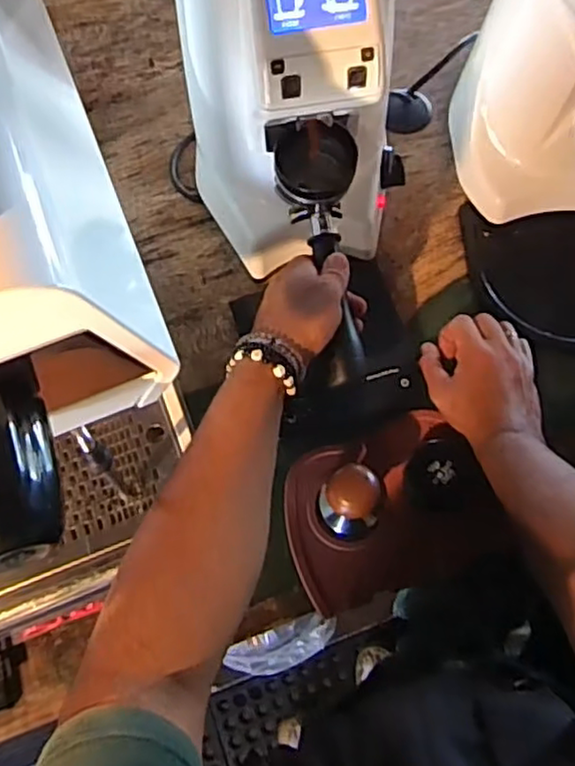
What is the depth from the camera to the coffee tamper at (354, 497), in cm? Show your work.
Edges: (349, 462), (349, 541)
Real span parallel to the image plane ≈ 7.0 cm
Apparent span = 541 - 462 = 79 px
Focal length ≈ 660 px
Depth = focal length * real span / apparent span = 660 * 7.0 / 79 = 58.5 cm
